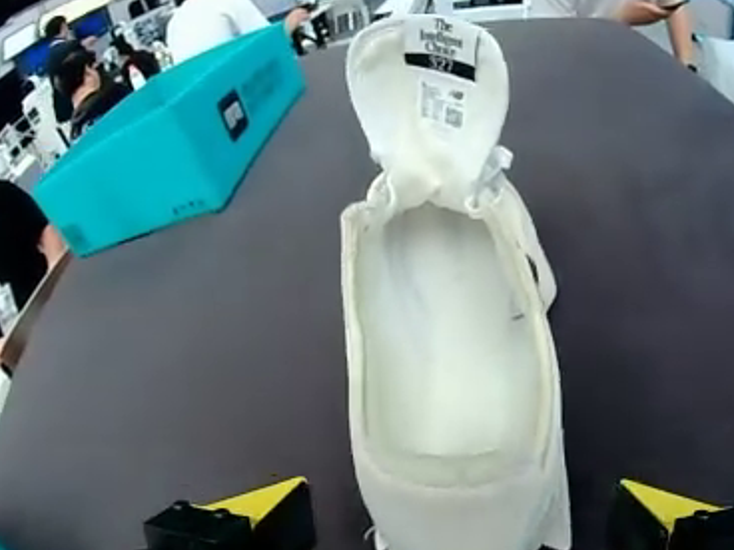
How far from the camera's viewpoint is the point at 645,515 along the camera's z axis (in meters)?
0.063

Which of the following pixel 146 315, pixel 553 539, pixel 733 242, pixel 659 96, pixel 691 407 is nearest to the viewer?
pixel 553 539

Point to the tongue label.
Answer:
[443, 60]

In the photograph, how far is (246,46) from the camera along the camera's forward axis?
50.2 cm

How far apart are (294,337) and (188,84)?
66.4cm

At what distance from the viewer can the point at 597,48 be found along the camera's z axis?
569 mm

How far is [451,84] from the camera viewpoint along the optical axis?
6.63 inches

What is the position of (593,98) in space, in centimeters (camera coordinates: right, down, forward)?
(26.0, -22.6, 43.0)

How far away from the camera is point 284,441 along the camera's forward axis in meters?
0.235

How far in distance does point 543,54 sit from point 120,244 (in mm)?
680

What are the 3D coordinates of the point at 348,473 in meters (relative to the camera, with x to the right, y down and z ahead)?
(-0.014, 0.105, 0.210)

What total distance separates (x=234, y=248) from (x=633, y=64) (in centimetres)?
60.9

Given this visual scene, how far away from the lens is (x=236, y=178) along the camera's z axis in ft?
1.580

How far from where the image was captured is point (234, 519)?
75mm

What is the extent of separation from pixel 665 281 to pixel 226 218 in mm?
413

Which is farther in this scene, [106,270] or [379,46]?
[106,270]

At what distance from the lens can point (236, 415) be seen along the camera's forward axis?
0.259 m

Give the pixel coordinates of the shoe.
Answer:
(445, 339)

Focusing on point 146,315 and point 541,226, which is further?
point 146,315
